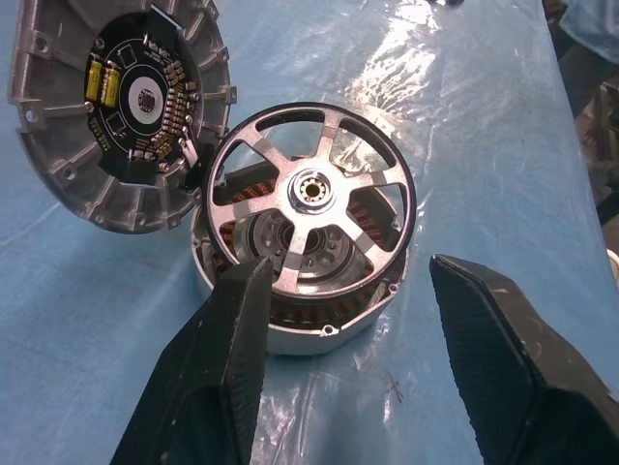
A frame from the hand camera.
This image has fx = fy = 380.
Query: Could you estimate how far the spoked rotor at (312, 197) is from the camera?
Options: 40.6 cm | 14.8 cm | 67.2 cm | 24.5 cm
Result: 14.8 cm
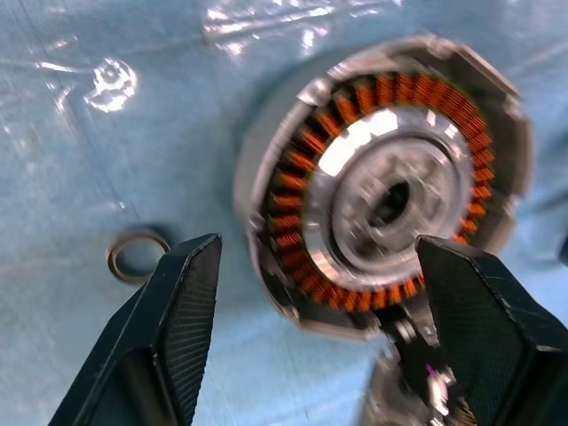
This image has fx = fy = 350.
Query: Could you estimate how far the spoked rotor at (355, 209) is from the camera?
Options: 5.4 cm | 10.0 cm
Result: 10.0 cm
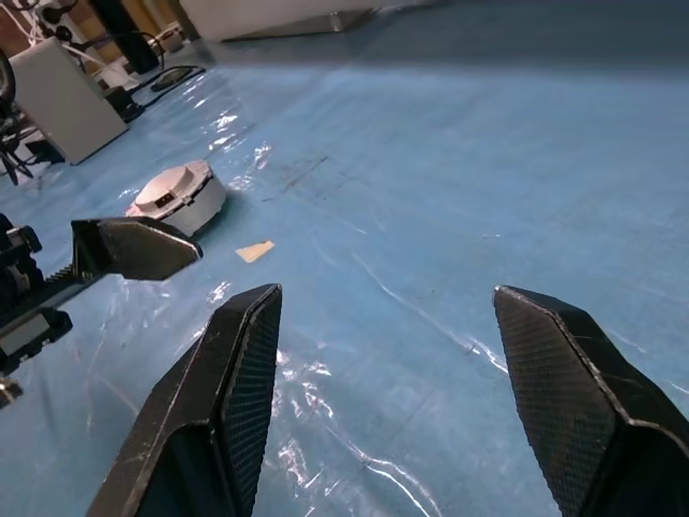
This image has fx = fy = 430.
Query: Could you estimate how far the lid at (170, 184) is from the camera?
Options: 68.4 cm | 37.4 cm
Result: 37.4 cm
